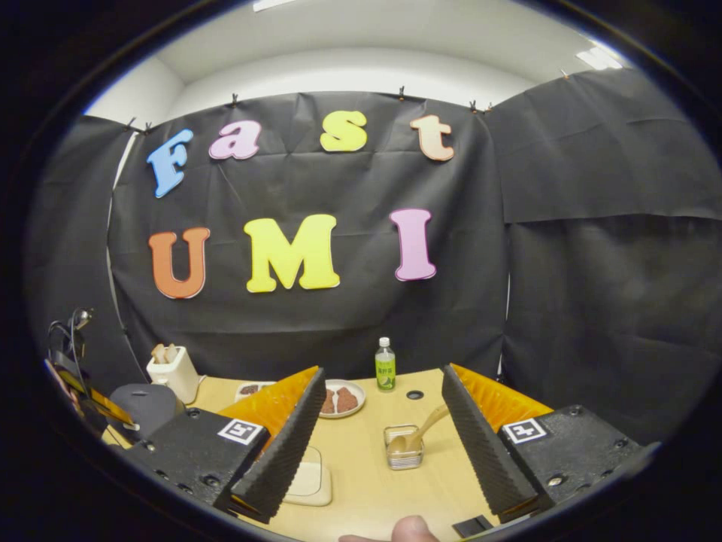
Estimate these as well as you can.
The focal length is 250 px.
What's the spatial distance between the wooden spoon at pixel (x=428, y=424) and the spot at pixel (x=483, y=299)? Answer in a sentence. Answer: The wooden spoon at pixel (x=428, y=424) and the spot at pixel (x=483, y=299) are 74.2 centimetres apart.
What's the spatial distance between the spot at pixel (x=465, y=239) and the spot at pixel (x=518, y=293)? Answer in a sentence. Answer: The spot at pixel (x=465, y=239) and the spot at pixel (x=518, y=293) are 36.2 centimetres apart.
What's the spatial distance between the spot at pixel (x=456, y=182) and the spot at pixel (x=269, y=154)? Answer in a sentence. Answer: The spot at pixel (x=456, y=182) and the spot at pixel (x=269, y=154) are 80.9 centimetres apart.
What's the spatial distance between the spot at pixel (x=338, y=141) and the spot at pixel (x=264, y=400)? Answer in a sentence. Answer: The spot at pixel (x=338, y=141) and the spot at pixel (x=264, y=400) are 105.2 centimetres apart.
